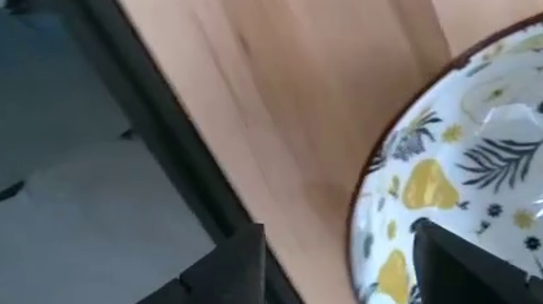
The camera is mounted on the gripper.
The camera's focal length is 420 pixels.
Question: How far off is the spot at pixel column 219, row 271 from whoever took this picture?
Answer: Somewhere near 75 mm.

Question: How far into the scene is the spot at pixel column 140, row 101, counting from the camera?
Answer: Looks like 156 mm.

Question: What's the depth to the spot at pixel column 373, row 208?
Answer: It's about 113 mm away.

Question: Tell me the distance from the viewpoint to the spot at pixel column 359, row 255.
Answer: I'd estimate 112 mm.

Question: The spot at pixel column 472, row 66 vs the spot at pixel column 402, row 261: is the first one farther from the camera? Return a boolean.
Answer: false

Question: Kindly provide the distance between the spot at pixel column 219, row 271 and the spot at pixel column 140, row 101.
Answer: Somewhere around 98 mm.

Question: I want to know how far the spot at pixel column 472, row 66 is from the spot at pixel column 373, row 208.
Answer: Around 45 mm.

